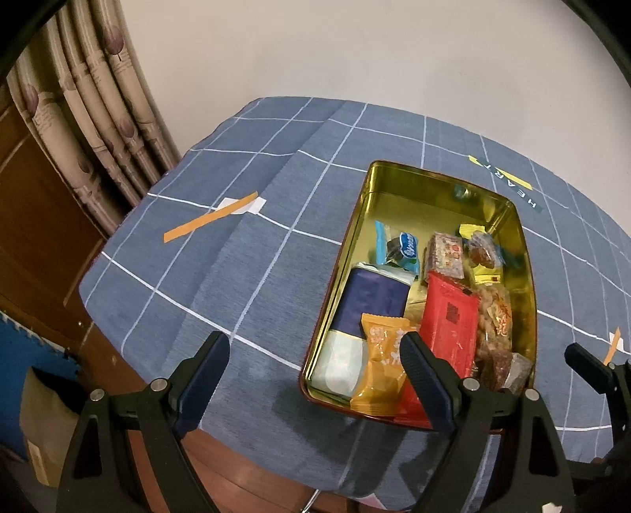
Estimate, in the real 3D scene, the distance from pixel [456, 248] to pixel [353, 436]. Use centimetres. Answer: 18.8
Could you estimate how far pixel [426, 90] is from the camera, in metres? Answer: 0.346
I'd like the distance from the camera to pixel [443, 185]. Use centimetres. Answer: 23.1
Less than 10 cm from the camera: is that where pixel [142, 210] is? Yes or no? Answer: No
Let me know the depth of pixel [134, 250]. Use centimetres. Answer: 26.9
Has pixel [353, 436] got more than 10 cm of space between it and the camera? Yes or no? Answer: Yes
